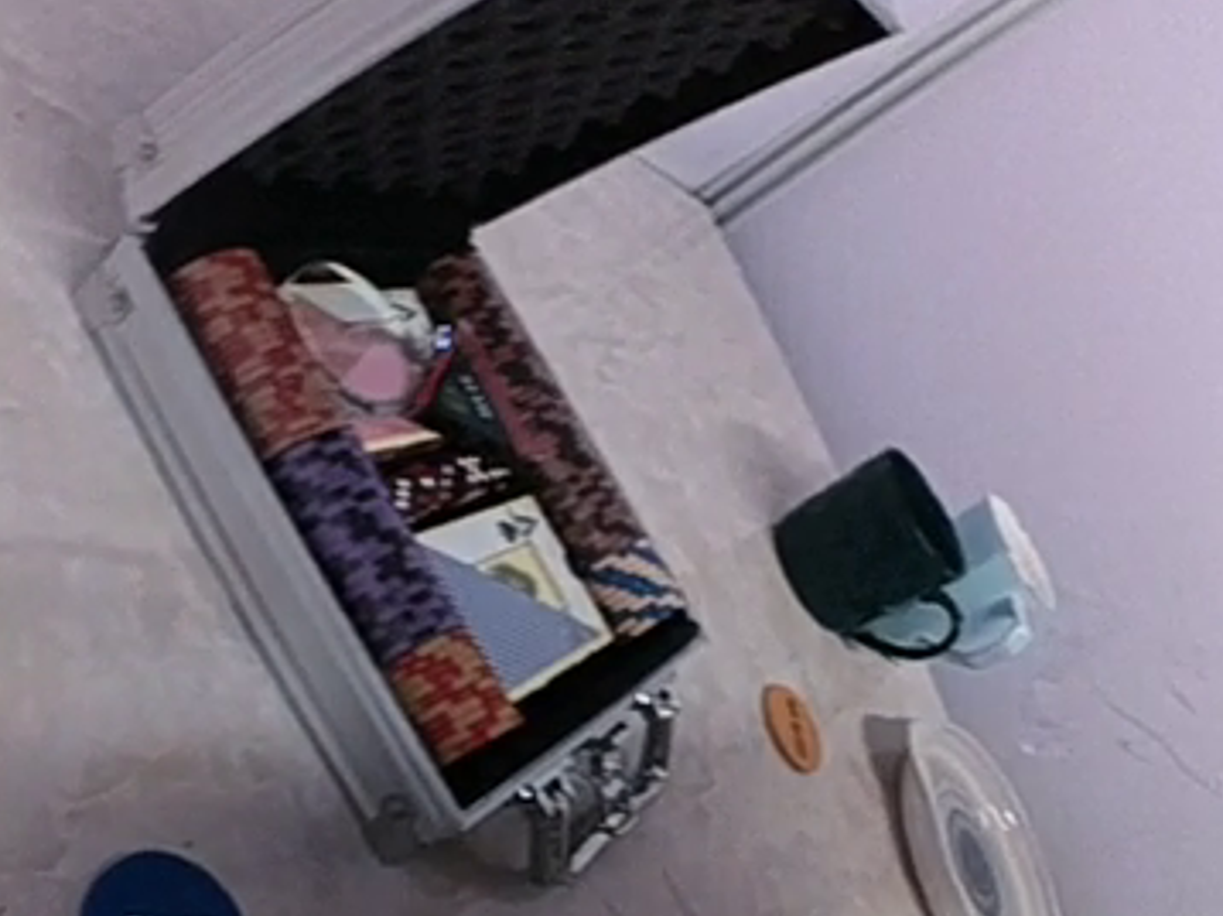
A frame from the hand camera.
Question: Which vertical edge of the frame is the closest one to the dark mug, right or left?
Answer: right

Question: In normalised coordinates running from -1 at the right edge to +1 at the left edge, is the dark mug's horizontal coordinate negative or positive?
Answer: negative

